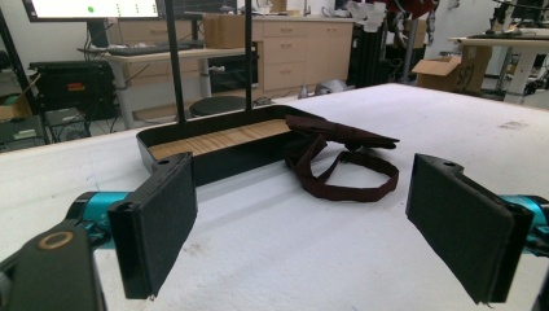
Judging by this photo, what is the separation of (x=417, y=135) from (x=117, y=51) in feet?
4.51

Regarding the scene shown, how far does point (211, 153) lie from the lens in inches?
9.71

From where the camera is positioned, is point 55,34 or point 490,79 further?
point 490,79

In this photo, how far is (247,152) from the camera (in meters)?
0.27

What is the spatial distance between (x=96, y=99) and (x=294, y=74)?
197.4 cm

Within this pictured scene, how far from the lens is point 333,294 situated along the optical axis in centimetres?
15.5

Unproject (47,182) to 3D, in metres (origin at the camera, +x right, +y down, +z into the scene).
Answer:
(-0.215, 0.025, 0.263)

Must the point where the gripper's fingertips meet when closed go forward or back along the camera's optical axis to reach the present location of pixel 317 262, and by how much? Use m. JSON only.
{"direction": "forward", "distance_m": 0.062}

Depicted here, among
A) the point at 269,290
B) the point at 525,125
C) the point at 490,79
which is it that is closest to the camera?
the point at 269,290

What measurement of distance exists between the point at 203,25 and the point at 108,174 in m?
1.56

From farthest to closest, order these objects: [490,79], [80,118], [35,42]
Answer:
[490,79] > [35,42] > [80,118]

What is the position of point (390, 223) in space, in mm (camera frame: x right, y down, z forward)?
(86, 51, 209)

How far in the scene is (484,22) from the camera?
10.939 ft

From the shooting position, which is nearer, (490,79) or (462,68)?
(462,68)

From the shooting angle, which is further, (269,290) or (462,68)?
(462,68)

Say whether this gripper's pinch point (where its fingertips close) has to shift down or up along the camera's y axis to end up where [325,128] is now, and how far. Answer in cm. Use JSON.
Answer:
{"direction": "up", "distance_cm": 3.4}

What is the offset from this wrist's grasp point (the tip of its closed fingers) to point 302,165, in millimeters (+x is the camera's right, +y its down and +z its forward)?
(15, 1, 143)

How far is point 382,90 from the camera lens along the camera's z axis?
632mm

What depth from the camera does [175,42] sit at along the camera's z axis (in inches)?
11.52

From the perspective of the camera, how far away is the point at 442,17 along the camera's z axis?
357.5 cm

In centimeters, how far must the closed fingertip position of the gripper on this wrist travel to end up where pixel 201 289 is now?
9.6

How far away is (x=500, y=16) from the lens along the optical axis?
209.8 cm

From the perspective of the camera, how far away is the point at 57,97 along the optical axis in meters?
2.23

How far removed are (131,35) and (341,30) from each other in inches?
91.64

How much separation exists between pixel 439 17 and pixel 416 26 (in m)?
0.79

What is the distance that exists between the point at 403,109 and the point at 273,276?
42.1 cm

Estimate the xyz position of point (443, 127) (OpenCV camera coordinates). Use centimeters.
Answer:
(24.4, -4.1, 40.5)
